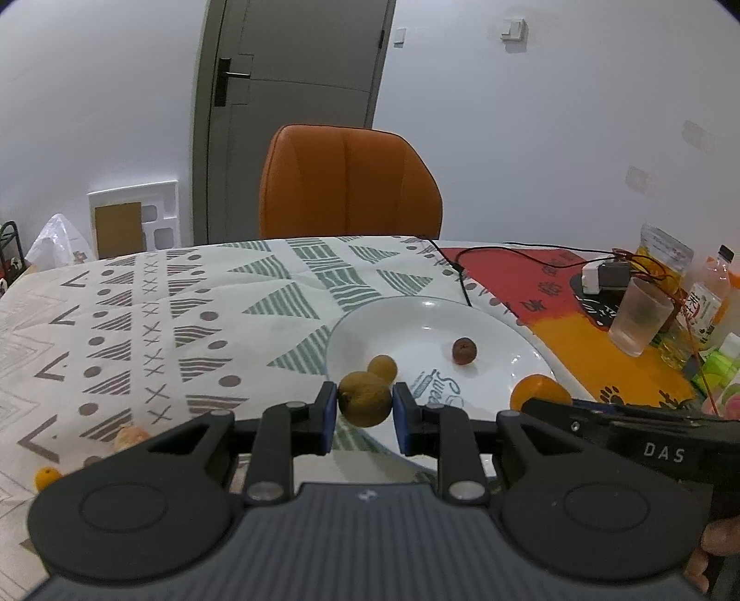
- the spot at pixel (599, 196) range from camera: 69.3cm.
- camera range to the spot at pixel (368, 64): 140.1cm.
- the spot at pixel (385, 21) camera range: 127.5cm.
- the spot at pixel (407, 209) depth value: 83.2cm.
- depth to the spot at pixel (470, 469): 6.7cm.
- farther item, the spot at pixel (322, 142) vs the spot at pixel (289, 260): The spot at pixel (322, 142).
